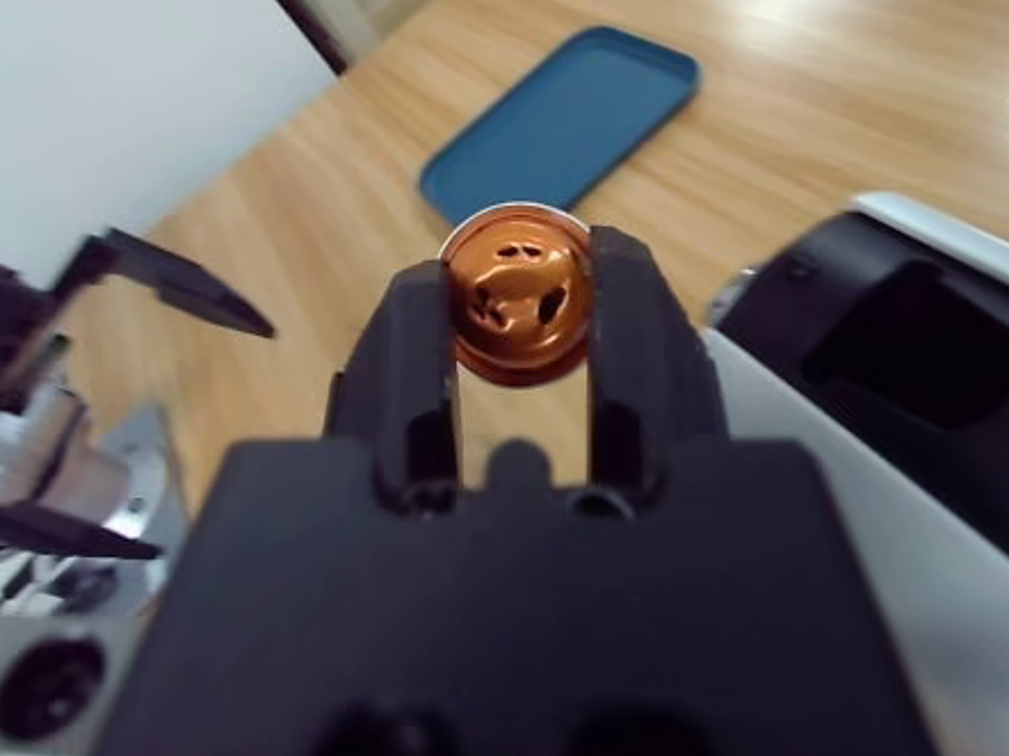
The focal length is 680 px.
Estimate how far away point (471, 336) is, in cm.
11.5
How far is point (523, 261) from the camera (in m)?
0.113
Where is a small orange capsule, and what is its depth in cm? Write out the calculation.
Location: (521, 295)
Endpoints: (517, 204), (517, 387)
Size in the image = 387 - 204 = 183 px
Real size: about 3.1 cm
Distance = focal length * real size / size in the image = 680 * 3.1 / 183 = 11.5 cm
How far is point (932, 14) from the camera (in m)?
0.488
